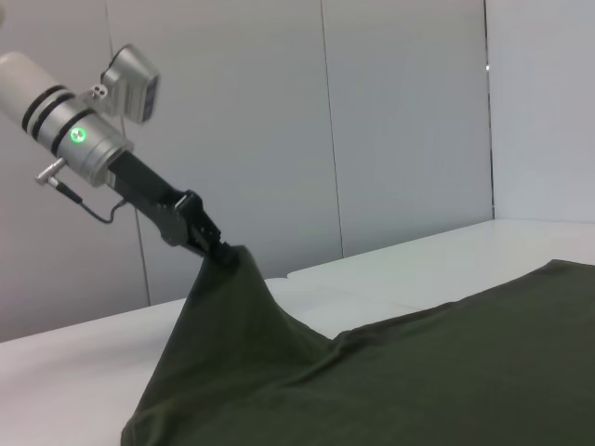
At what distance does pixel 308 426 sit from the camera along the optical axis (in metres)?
0.42

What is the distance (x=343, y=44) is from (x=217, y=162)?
355 millimetres

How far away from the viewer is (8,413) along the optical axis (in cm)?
53.0

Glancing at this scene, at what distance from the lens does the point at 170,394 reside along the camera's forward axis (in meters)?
0.51

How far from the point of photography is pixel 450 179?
1267mm

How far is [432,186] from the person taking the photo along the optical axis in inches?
49.18

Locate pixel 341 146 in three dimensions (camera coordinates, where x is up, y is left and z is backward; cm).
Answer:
(15.8, -7.8, -114.1)

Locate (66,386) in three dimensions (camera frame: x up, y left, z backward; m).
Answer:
(-0.167, 0.243, -0.585)

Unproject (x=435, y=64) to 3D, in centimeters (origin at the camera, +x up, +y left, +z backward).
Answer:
(34.4, -28.4, -121.7)

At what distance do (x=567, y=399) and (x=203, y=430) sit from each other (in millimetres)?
278

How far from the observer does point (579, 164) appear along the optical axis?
112.6cm

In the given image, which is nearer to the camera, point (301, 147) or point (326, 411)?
point (326, 411)

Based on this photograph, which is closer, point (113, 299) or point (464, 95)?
point (113, 299)

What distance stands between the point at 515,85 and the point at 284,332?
0.90m

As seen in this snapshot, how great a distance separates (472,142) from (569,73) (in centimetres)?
24.2

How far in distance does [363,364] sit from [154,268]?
0.55 meters

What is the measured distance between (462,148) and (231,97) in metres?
0.55

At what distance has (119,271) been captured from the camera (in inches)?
37.17

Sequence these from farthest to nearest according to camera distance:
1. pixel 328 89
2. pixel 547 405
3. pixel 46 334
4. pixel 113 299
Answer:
pixel 328 89
pixel 113 299
pixel 46 334
pixel 547 405

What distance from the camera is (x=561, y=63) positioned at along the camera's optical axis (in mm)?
1124

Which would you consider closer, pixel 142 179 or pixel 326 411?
pixel 326 411

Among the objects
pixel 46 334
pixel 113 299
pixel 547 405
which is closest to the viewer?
pixel 547 405

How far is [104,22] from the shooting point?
0.91m
